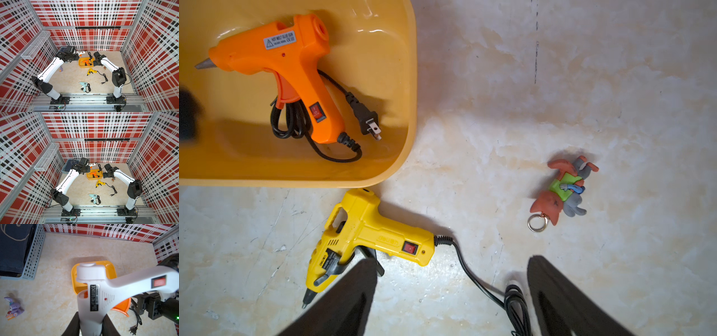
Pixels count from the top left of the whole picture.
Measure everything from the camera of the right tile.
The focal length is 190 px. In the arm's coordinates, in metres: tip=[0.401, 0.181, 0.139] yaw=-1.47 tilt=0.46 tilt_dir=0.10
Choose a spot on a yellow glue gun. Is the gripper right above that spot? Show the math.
Yellow glue gun: at (365, 232)
Spot straight below the gripper: (449, 210)
Gap right in the picture ≈ -0.089 m
Gap up in the picture ≈ -0.017 m
Picture right, in the arm's axes = (cos(yaw), sin(yaw)) = (cos(-1.47), sin(-1.47)) = (0.101, -0.995)
Picture up, in the arm's axes = (-sin(yaw), cos(yaw)) = (0.995, 0.101)
Move = gap right × picture right + gap up × picture up = -0.089 × (0.101, -0.995) + (-0.017) × (0.995, 0.101) = (-0.026, 0.087) m
Goal = tip + move = (0.401, 0.181) + (-0.026, 0.087) = (0.375, 0.268) m
Distance to move = √((-0.026)² + 0.087²) = 0.091 m
Lined up (within 0.02 m)? 0.091 ≥ 0.02, so no
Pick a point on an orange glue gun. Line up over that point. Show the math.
Orange glue gun: at (290, 66)
Spot straight below the gripper: (449, 210)
Gap right in the picture ≈ -0.146 m
Gap up in the picture ≈ 0.133 m
Picture right, in the arm's axes = (cos(yaw), sin(yaw)) = (cos(-1.47), sin(-1.47)) = (0.101, -0.995)
Picture up, in the arm's axes = (-sin(yaw), cos(yaw)) = (0.995, 0.101)
Move = gap right × picture right + gap up × picture up = -0.146 × (0.101, -0.995) + 0.133 × (0.995, 0.101) = (0.118, 0.159) m
Goal = tip + move = (0.401, 0.181) + (0.118, 0.159) = (0.519, 0.340) m
Distance to move = √(0.118² + 0.159²) = 0.198 m
Lined up already (within 0.02 m)? 0.198 ≥ 0.02, so no
